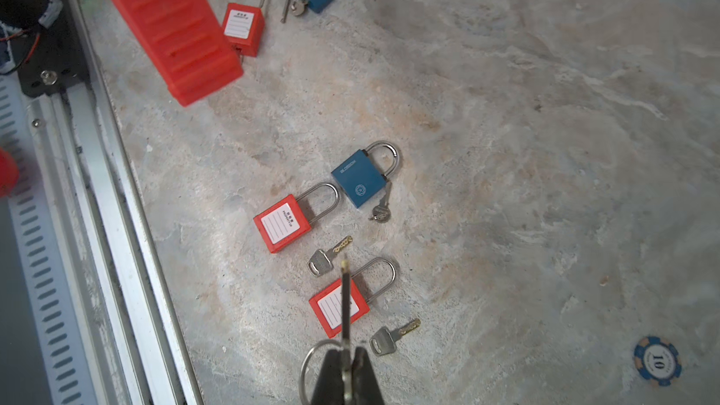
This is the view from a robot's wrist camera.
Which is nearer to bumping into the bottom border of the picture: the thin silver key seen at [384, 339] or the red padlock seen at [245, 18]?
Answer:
The thin silver key.
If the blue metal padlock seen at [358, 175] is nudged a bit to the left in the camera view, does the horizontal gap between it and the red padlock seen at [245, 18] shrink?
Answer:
Yes.
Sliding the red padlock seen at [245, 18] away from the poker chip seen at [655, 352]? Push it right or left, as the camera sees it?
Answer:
Left.
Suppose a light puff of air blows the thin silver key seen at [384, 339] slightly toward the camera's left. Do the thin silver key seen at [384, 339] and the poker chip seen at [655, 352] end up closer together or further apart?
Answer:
Further apart.
